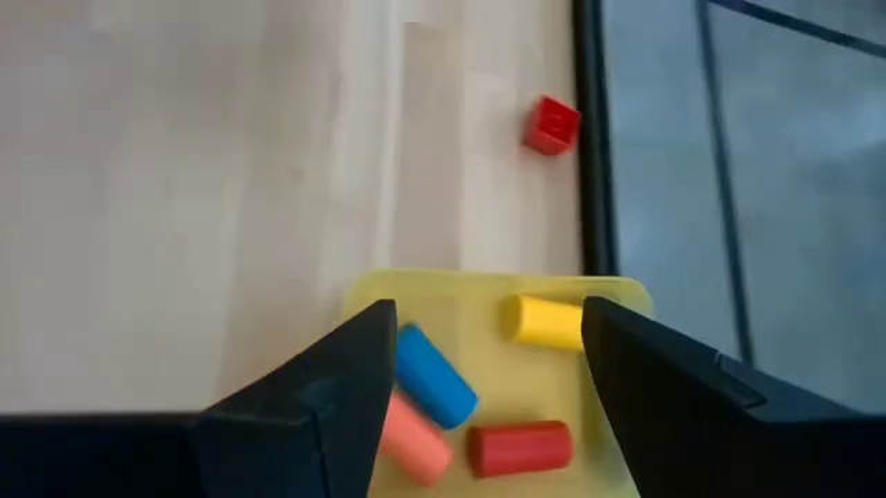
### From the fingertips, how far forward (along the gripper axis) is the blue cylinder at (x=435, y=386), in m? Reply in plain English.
The approach depth from the fingertips to the blue cylinder at (x=435, y=386) is about 0.111 meters.

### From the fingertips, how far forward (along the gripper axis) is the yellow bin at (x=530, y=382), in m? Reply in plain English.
The approach depth from the fingertips to the yellow bin at (x=530, y=382) is about 0.160 meters.

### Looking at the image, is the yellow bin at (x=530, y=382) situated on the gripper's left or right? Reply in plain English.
Relative to my fingers, the yellow bin at (x=530, y=382) is on my right.

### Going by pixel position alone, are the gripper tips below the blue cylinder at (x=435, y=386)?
No.

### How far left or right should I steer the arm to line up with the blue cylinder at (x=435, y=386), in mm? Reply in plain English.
Taken left-right from the claw, the blue cylinder at (x=435, y=386) is located 15 millimeters to the left.

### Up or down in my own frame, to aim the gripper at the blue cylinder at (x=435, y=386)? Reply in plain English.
To aim directly at the blue cylinder at (x=435, y=386), the end effector must shift, in its own frame, down.

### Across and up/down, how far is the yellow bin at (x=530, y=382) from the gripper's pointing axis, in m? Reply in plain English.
The in-plane displacement from the gripper axis to the yellow bin at (x=530, y=382) amounts to 0.050 meters to the right and 0.138 meters down.

